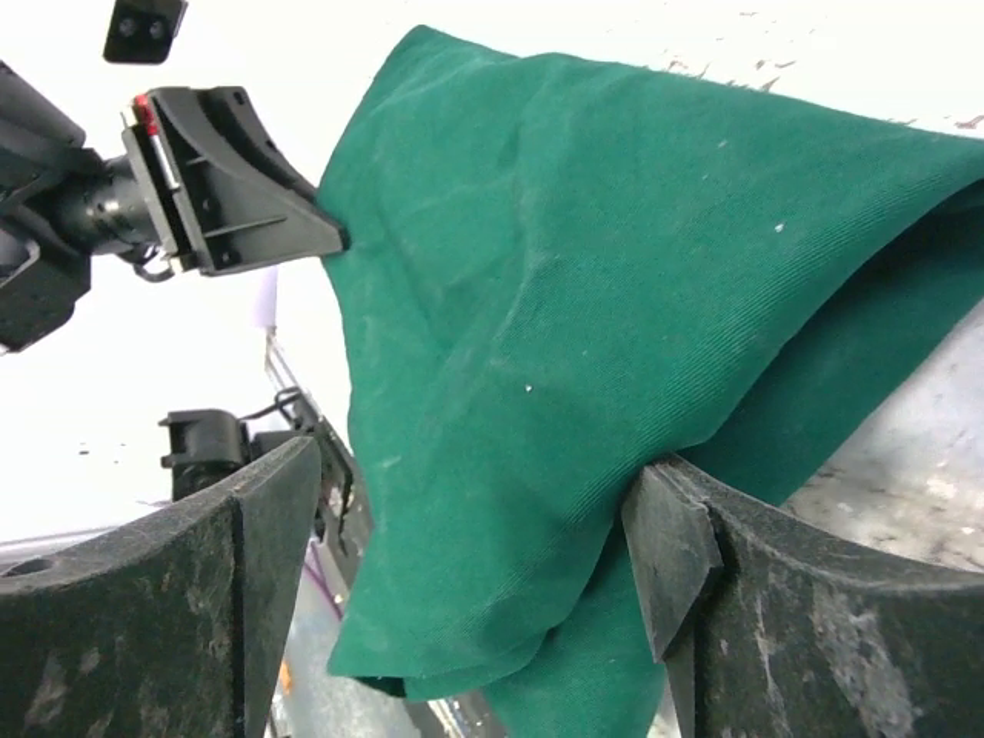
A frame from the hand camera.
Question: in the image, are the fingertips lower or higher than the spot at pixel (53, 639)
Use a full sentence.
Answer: In the image, the fingertips appear higher than the spot at pixel (53, 639).

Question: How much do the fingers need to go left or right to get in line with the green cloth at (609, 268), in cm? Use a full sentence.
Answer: The horizontal offset in the image from the tool tip to the green cloth at (609, 268) is 3.7 cm to the right.

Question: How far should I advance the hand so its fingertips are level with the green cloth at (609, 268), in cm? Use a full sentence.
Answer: Only counting the approach direction, the green cloth at (609, 268) is forward of the fingertip plane by 3.8 cm.

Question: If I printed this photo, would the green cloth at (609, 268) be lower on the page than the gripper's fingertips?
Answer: No.

